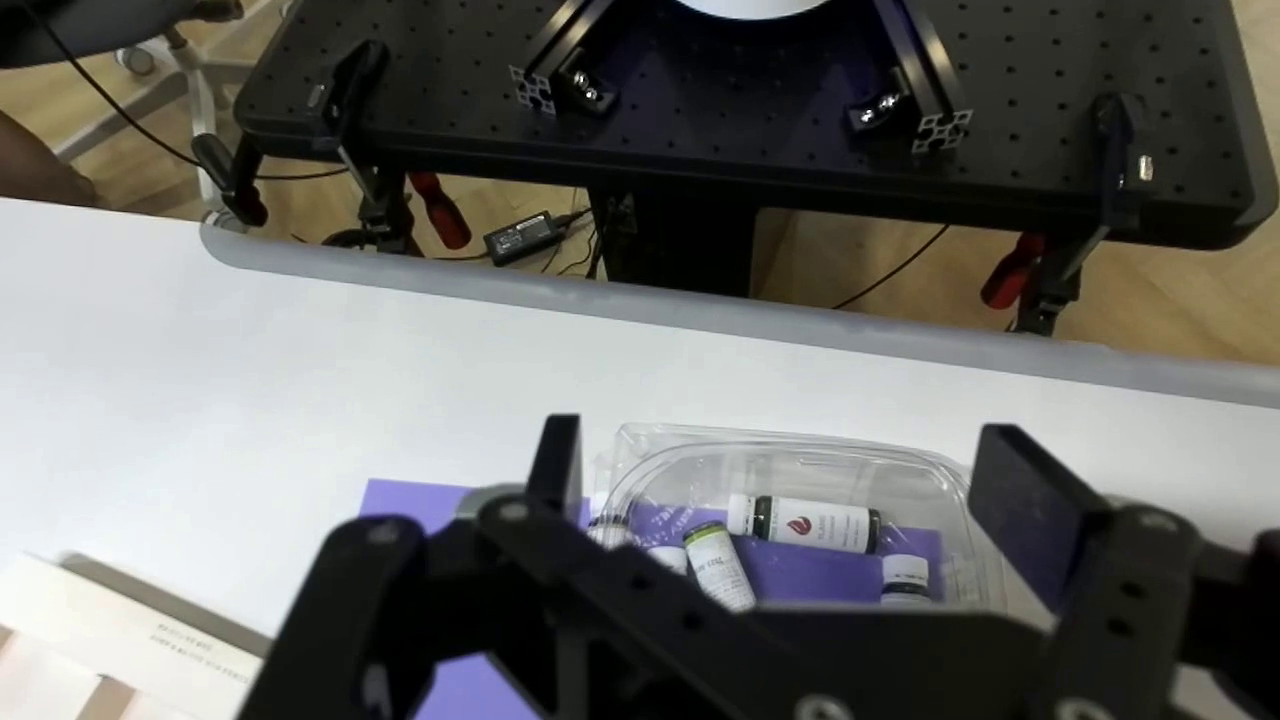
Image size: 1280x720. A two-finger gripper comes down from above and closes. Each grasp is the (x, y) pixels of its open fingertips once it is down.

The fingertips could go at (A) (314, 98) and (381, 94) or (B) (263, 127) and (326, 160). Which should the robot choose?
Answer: A

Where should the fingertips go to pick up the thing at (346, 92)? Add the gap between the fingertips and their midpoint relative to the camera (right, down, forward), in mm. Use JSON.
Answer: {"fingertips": [[304, 90], [389, 105]], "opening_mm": 66, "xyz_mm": [-206, -185, 508]}

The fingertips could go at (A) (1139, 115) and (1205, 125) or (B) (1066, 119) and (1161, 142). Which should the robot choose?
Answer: B

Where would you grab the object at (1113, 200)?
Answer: [[1058, 173], [1173, 147]]

